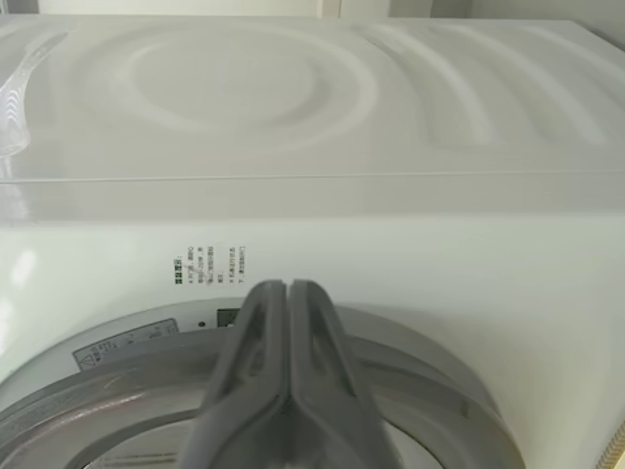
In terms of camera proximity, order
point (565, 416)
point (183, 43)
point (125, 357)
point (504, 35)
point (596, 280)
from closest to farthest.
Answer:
point (125, 357), point (596, 280), point (565, 416), point (183, 43), point (504, 35)

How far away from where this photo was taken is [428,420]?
1.532 ft

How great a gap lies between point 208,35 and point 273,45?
0.231ft

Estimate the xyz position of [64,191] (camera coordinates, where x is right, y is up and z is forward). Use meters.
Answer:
(-0.164, 0.029, 0.409)

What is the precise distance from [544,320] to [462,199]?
0.408ft

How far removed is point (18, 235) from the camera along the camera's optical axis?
0.380 metres

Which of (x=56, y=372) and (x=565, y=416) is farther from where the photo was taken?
(x=565, y=416)

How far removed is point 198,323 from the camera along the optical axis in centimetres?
42.8

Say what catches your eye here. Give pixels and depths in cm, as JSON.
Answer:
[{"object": "machine", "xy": [286, 116], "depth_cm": 53.0}]

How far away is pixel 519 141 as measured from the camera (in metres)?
0.521

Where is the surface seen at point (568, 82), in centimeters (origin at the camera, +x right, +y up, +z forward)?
(24.6, 14.9, 64.9)

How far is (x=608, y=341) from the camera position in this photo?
515mm

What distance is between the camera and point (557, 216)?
1.437 feet

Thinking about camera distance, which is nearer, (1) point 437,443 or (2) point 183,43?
(1) point 437,443

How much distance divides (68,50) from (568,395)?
0.569 m

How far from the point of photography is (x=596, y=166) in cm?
49.5

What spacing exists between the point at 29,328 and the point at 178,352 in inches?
4.19

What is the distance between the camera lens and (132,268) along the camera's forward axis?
0.406m
